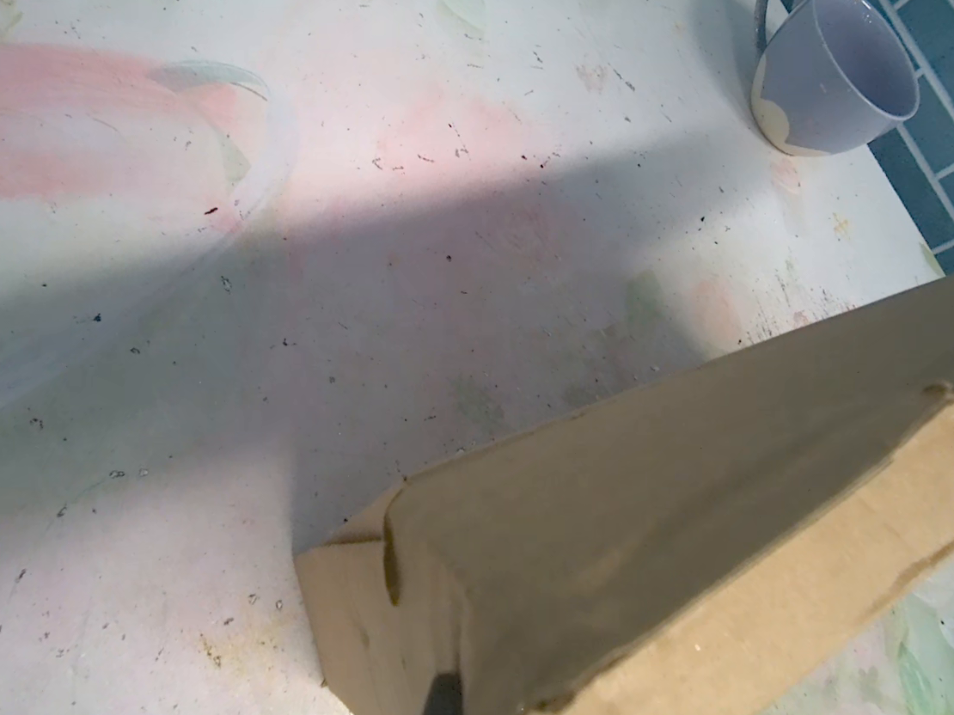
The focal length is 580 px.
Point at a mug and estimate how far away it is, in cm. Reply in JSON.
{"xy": [834, 84], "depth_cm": 42.1}
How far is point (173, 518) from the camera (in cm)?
23.3
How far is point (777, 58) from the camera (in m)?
0.458
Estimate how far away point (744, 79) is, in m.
0.511
